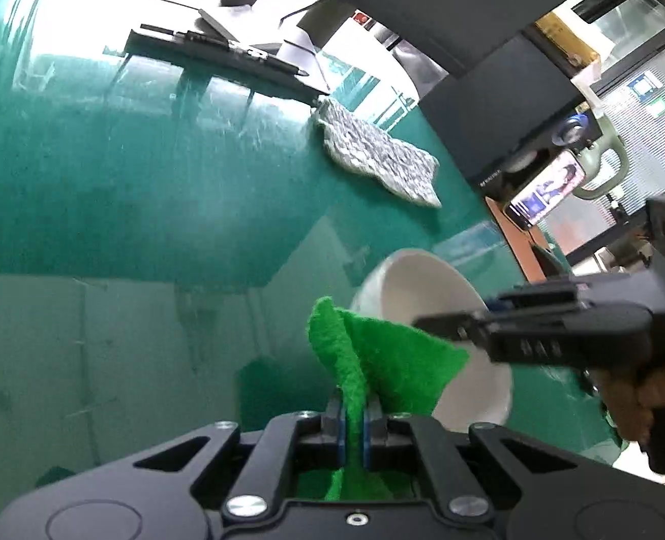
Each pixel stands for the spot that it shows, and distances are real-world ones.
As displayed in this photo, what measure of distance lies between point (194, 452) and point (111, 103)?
24.2cm

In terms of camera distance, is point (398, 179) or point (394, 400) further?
point (398, 179)

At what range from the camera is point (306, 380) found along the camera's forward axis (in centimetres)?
19.7

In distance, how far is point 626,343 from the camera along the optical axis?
0.430 feet

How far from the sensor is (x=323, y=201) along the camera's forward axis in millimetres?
294

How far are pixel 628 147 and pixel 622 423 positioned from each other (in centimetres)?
187.3

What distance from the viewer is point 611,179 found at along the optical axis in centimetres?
57.9

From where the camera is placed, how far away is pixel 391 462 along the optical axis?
92 mm

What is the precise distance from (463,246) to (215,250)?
29.8 centimetres

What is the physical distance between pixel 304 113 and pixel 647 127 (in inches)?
73.62

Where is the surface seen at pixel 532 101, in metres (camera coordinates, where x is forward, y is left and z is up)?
(0.464, -0.289, 0.258)

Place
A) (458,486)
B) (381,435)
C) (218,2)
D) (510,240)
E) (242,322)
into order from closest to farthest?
(458,486) < (381,435) < (242,322) < (218,2) < (510,240)

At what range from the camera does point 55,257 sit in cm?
14.5

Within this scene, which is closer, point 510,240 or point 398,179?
point 398,179

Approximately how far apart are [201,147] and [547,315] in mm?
243

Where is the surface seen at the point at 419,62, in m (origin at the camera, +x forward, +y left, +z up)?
(2.585, -0.643, 1.642)

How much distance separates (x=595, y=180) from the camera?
616 mm

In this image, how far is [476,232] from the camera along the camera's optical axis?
0.464 meters

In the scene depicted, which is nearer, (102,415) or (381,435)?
(381,435)

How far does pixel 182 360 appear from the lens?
0.162m

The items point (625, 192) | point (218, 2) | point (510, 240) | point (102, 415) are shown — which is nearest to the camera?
point (102, 415)

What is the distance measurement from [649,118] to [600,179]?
1309 mm

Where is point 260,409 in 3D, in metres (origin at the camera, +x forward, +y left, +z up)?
(0.172, 0.036, -0.067)
